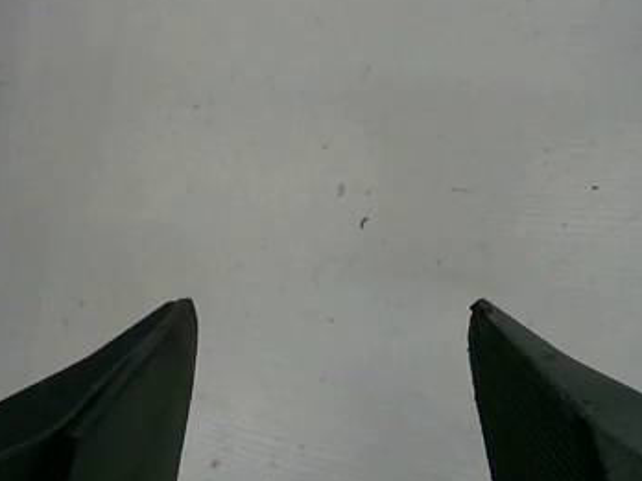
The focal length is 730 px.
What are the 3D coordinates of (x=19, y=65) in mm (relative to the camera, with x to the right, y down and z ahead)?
(-192, -112, 459)

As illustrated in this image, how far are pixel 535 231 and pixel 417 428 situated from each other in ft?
0.368

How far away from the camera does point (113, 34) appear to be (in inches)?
17.22

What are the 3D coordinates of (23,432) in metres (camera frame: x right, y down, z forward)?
(-0.034, 0.022, 0.084)

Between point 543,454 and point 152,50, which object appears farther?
point 152,50

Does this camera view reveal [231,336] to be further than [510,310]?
Yes

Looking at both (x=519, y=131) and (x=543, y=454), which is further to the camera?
(x=519, y=131)

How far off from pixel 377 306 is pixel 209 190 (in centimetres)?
11.6

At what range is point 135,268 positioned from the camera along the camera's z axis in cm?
41.9

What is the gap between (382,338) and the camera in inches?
14.51

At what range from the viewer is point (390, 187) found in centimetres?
37.3

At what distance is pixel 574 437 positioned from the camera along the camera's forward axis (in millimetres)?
85

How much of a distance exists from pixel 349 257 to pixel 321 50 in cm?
11.4

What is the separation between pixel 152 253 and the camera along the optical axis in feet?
1.365

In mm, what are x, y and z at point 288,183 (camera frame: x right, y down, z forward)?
(-17, -31, 392)

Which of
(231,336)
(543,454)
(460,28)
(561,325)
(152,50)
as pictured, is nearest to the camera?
(543,454)

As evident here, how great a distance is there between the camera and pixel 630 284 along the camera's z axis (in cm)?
33.2

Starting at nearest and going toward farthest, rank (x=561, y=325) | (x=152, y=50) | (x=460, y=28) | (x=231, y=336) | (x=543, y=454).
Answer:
(x=543, y=454) < (x=561, y=325) < (x=460, y=28) < (x=231, y=336) < (x=152, y=50)

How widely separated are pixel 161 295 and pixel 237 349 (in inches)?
2.17

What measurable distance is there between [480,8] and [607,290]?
0.154 m

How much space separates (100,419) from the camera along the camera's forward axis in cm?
9.1

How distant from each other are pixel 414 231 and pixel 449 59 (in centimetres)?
9.0

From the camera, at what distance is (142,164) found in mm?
423
